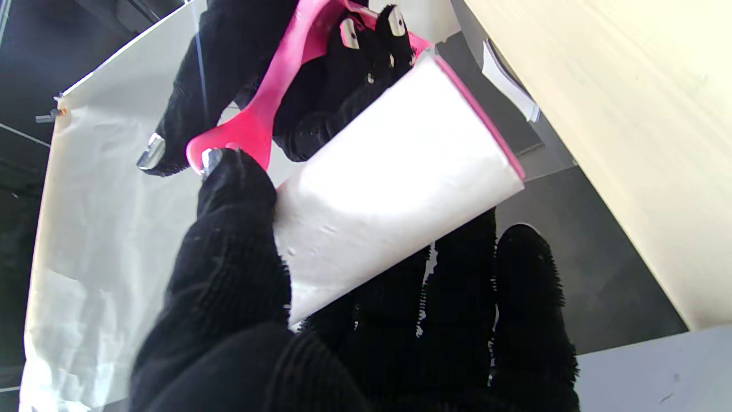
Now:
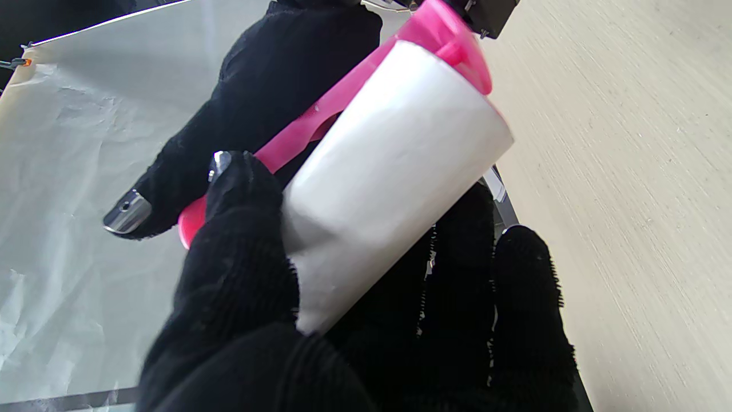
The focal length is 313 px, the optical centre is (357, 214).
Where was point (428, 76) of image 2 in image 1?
moved
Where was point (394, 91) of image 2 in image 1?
moved
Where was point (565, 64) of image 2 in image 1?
out of view
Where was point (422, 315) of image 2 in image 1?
moved
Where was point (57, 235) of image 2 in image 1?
[128, 252]
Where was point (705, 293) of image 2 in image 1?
out of view
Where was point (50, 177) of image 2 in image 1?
[108, 205]
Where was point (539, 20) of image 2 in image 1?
out of view
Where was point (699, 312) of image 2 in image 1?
out of view
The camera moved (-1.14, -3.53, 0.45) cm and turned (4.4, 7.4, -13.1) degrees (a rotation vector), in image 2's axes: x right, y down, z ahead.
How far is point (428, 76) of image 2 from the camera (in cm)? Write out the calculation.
Match in image 1: it moved, so can't triangulate
Estimated depth ≈ 8.2 cm
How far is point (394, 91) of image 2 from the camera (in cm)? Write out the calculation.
Match in image 1: it moved, so can't triangulate
Estimated depth ≈ 8.6 cm
